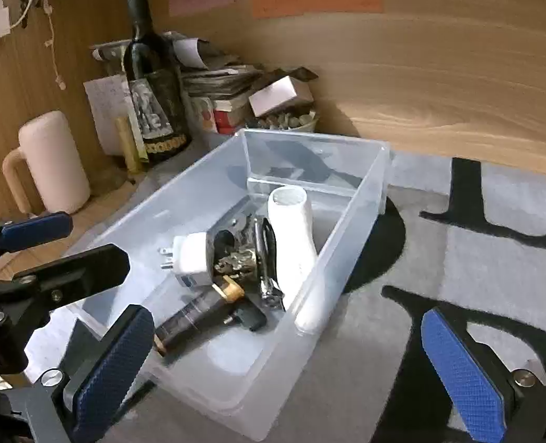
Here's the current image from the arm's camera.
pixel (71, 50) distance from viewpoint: 383 mm
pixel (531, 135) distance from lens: 319 mm
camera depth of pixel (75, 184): 393 mm
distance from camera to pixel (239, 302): 218 mm
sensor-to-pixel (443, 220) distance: 271 mm
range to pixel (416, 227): 271 mm
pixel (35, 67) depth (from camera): 339 mm
